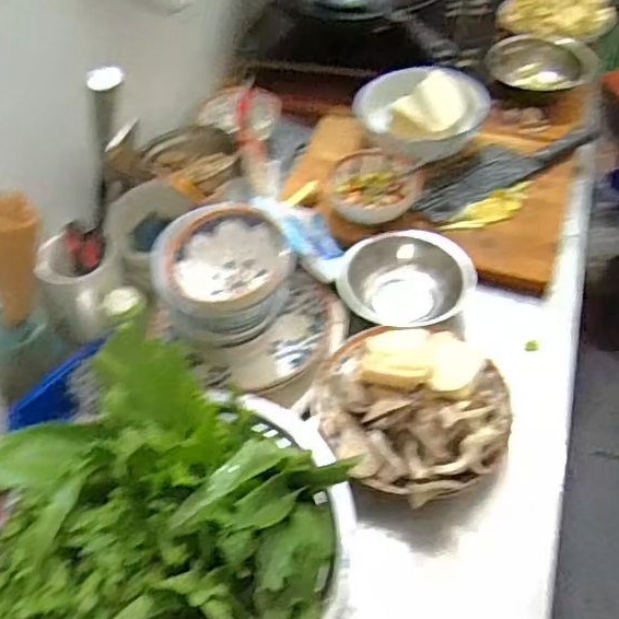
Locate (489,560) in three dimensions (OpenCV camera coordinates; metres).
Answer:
(0.166, 0.232, 0.619)

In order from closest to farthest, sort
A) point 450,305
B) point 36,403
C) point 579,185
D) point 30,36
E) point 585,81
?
1. point 30,36
2. point 36,403
3. point 450,305
4. point 579,185
5. point 585,81

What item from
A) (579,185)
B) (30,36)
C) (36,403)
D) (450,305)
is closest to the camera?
(30,36)

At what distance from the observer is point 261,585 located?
17.14 inches

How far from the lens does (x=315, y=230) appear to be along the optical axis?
862 millimetres

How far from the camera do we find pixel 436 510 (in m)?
0.646

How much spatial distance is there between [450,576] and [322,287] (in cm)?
33.0

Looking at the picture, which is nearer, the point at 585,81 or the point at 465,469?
the point at 465,469

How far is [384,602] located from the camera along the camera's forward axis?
62.0 centimetres

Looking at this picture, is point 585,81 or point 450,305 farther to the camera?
point 585,81

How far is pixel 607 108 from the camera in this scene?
6.152 ft

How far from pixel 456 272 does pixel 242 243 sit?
0.269m

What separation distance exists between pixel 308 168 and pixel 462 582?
58.4 centimetres

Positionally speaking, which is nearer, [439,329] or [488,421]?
[488,421]

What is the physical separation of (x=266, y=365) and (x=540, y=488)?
31.0 cm

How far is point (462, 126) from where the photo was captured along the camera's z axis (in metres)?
0.931

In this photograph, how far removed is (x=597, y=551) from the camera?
162.9 cm

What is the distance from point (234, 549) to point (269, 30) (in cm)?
90.9

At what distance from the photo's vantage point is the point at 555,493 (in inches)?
26.46

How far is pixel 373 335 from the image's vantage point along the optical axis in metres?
0.741

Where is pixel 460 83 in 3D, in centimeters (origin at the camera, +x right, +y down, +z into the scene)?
(21.0, -31.3, 93.7)

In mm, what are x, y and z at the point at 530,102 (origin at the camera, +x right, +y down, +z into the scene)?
(346, -324, 1056)

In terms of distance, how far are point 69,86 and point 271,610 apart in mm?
529
